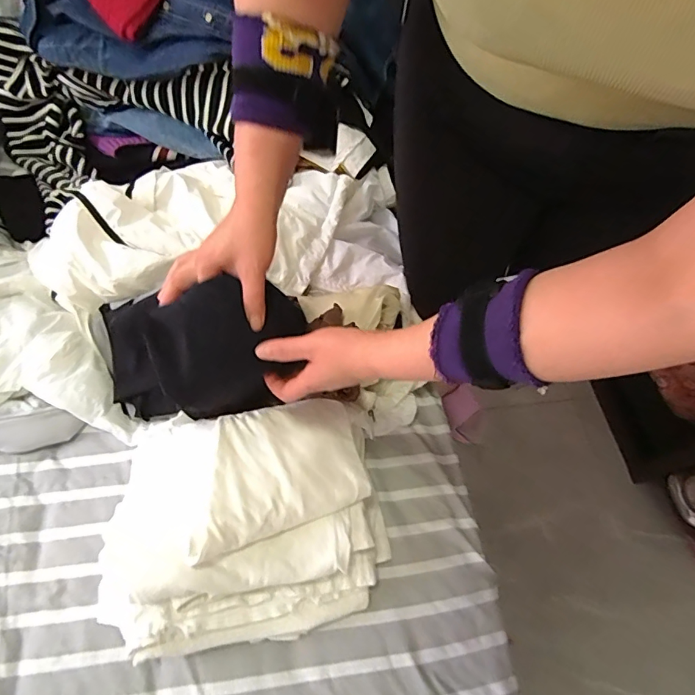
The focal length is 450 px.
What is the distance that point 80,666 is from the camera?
47.2 centimetres

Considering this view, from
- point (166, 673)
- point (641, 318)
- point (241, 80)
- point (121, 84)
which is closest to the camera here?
point (641, 318)

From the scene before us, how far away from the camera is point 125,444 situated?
1.954 ft

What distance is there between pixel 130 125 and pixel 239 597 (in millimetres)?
767

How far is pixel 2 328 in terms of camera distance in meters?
0.597

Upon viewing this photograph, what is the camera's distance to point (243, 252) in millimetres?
426

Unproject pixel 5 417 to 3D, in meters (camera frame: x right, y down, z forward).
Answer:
(-0.437, 0.090, 0.578)

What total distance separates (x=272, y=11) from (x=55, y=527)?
1.934ft

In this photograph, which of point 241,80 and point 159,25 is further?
point 159,25

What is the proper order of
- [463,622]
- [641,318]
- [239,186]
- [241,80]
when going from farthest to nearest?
1. [463,622]
2. [239,186]
3. [241,80]
4. [641,318]

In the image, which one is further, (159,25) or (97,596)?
(159,25)

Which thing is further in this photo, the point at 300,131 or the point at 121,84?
the point at 121,84

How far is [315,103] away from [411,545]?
511mm

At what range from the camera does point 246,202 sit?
0.417 meters

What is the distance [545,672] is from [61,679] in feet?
3.764

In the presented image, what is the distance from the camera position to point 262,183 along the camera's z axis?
16.07 inches

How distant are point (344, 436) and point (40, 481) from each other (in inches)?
15.36

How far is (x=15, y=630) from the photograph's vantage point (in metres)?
0.491

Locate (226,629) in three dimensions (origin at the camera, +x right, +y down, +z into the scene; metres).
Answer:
(-0.125, 0.290, 0.465)

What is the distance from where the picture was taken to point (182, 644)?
45.7 centimetres

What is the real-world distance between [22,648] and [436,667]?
0.448m

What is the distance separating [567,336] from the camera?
282 mm

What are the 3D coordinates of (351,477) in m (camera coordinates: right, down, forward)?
(0.005, 0.150, 0.522)
